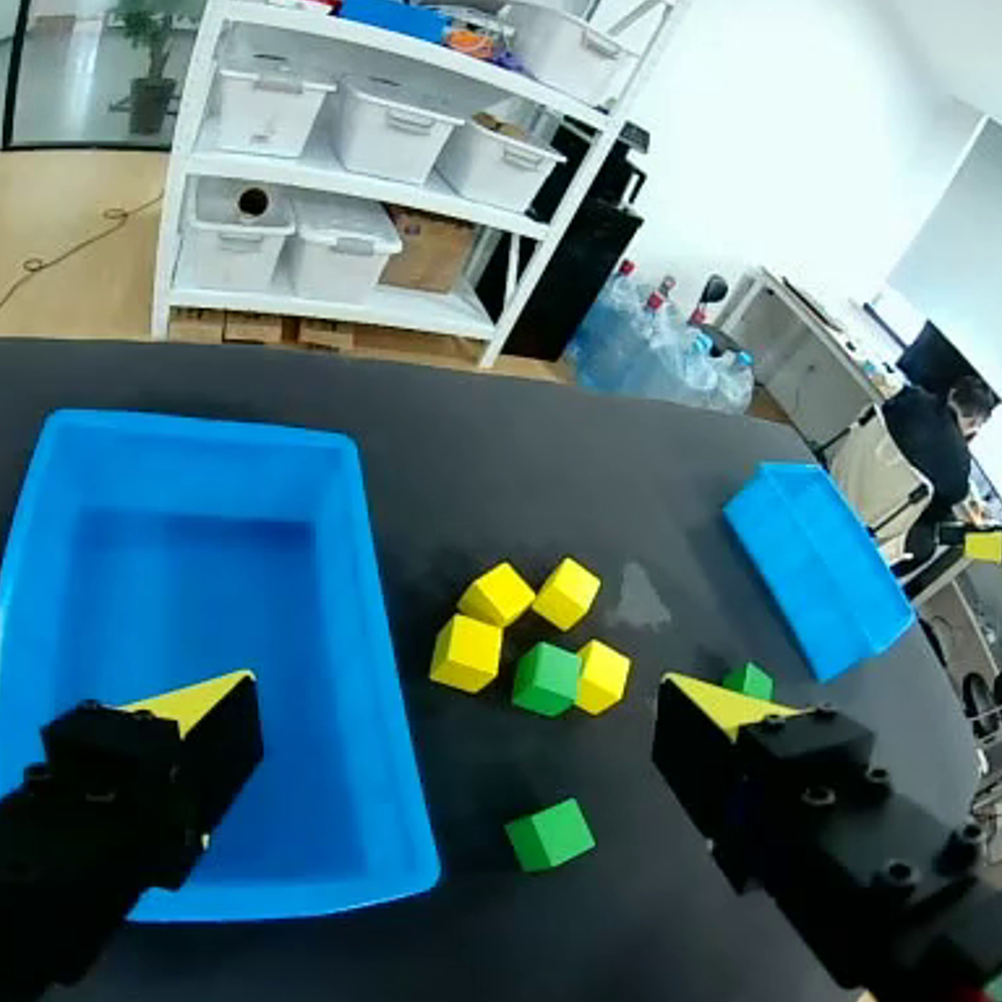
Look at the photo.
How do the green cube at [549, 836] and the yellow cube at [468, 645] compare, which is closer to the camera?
green cube
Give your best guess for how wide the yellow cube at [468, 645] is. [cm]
4
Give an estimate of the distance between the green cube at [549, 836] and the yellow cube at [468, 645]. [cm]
11
